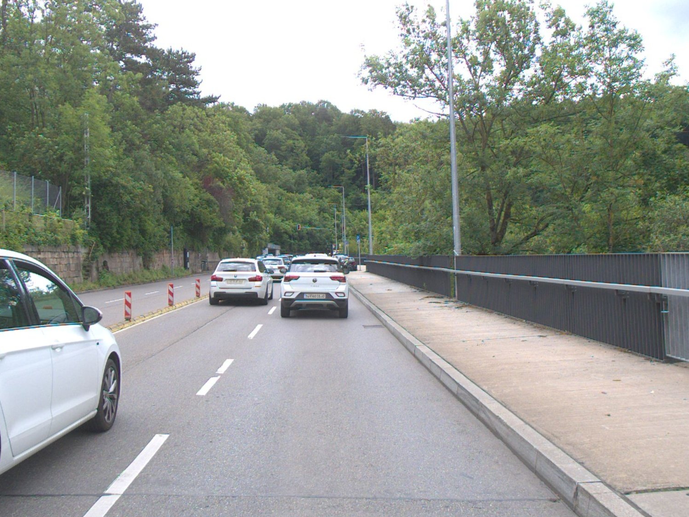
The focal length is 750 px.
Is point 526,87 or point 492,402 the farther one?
point 526,87

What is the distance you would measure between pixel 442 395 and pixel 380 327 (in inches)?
331

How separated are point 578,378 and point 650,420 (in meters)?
2.21

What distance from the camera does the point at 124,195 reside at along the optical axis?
40.0 meters

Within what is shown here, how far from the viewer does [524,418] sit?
6.80 metres

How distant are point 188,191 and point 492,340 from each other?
5398cm

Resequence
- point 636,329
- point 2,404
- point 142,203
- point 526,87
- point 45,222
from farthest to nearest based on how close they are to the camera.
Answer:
point 142,203 → point 45,222 → point 526,87 → point 636,329 → point 2,404

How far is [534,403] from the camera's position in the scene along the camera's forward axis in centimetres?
737

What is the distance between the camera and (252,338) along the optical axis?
1448cm

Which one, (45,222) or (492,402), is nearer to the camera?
(492,402)

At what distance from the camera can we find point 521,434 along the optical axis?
6.31 m

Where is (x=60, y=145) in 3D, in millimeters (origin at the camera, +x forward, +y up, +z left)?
(40306, 5884, 15589)

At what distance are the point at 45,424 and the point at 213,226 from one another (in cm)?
6313

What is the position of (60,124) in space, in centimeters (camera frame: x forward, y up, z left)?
(3992, 691, 1544)

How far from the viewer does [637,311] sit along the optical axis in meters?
10.2

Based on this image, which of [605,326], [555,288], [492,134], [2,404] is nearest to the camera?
[2,404]

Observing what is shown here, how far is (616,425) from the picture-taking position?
20.7 feet

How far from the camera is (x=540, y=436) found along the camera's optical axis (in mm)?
6090

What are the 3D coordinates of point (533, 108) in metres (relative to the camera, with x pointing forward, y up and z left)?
(24.96, 4.75, -6.25)

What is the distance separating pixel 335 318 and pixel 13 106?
3324 cm

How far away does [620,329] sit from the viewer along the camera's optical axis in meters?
10.9

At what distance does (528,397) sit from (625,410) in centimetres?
111

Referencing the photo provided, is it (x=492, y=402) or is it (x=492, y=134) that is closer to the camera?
(x=492, y=402)
